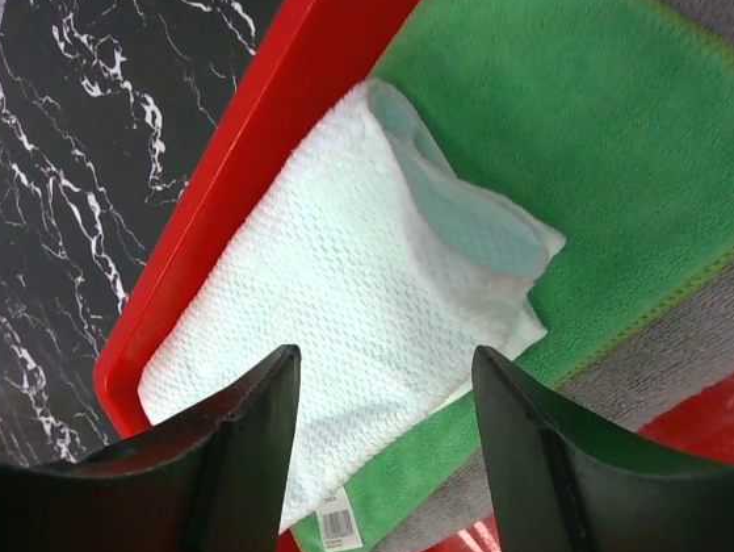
Operator: Give me the range from the camera to the spot at <426, 448>.
Robot: 0.226 m
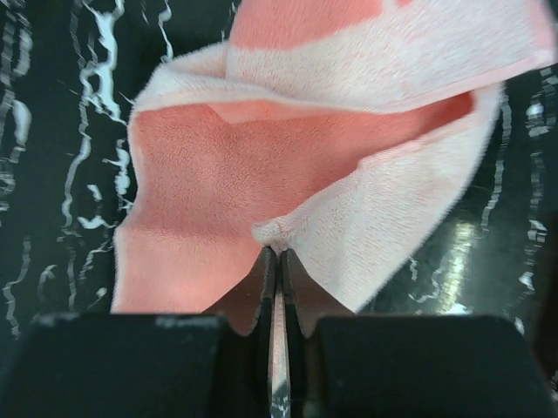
Operator: Give me the range from the camera to the spot at <493, 231>.
Robot: 0.212 m
